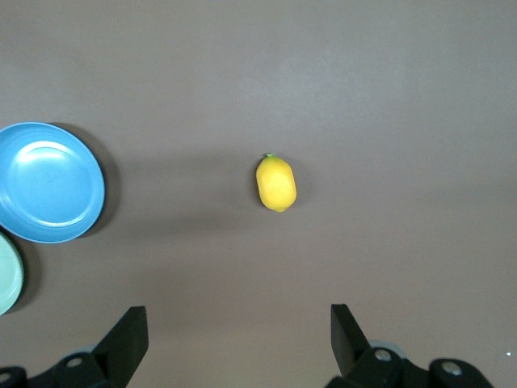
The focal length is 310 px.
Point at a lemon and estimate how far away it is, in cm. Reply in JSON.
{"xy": [275, 178], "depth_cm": 47.3}
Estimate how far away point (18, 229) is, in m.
0.515
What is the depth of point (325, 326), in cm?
59.0
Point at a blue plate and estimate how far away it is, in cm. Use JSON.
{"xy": [51, 175], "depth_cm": 50.9}
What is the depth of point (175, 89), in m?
0.492
